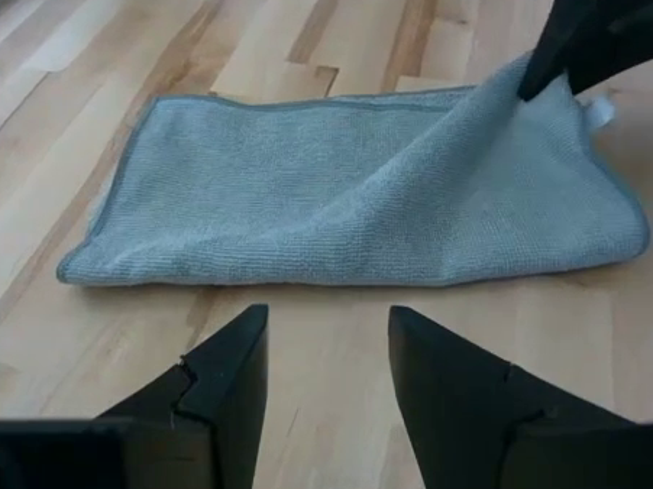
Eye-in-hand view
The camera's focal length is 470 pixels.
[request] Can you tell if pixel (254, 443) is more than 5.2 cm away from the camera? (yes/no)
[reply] Yes.
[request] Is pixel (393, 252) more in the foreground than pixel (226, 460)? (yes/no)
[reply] No.
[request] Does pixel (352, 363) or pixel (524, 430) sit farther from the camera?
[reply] Pixel (352, 363).
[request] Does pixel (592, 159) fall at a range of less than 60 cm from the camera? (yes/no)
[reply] Yes.
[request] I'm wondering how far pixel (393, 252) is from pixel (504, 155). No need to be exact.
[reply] 10 cm.
